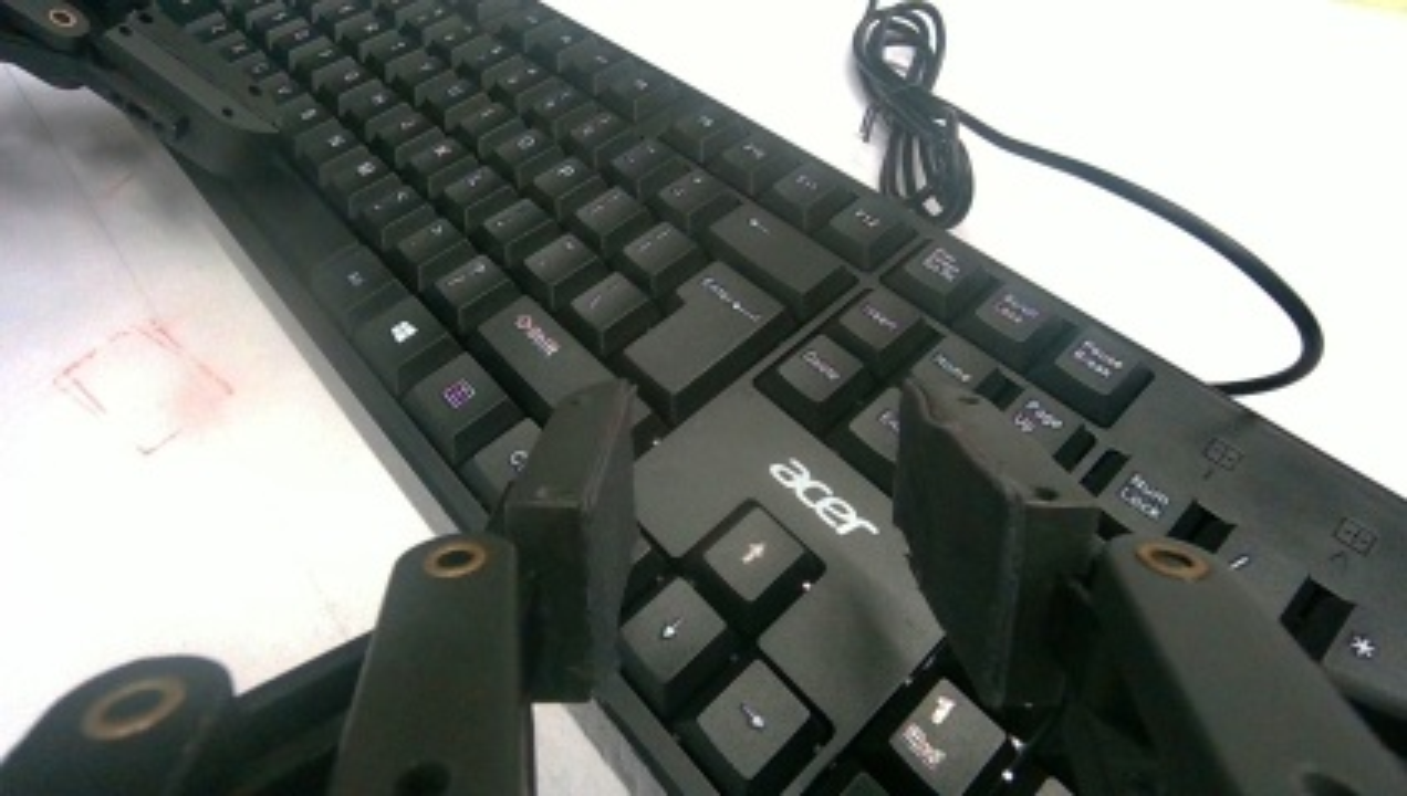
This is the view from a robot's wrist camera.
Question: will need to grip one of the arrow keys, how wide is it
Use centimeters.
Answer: 1.6 cm

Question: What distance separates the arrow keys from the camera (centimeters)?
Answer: 12.7 cm

